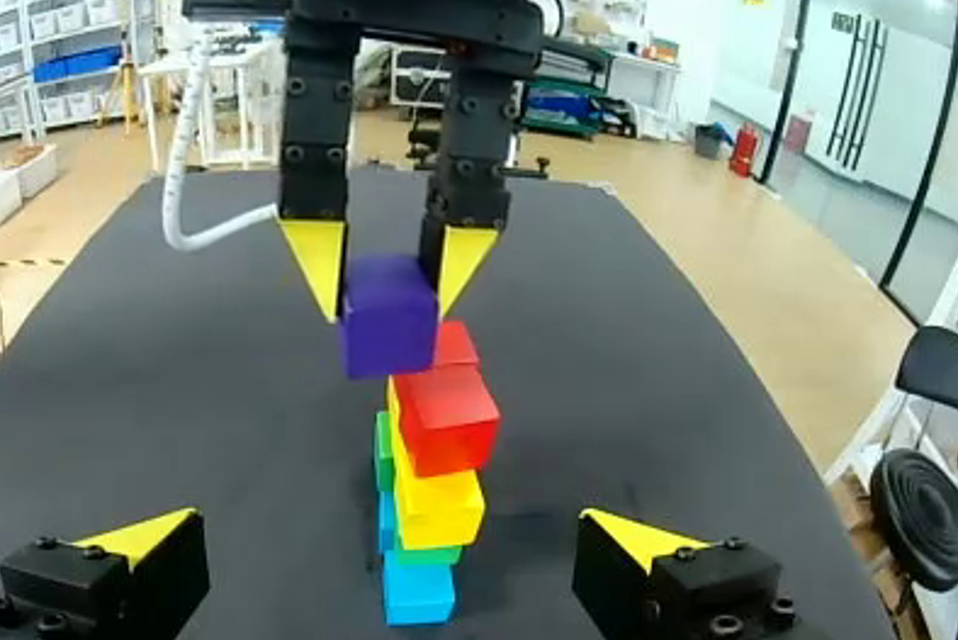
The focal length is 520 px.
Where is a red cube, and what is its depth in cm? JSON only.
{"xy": [451, 417], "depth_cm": 18.7}
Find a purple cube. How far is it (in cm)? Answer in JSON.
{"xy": [390, 300], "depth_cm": 16.9}
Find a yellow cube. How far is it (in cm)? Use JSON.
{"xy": [438, 507], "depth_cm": 19.2}
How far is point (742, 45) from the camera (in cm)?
347.0
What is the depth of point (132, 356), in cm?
36.3
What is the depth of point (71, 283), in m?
0.44
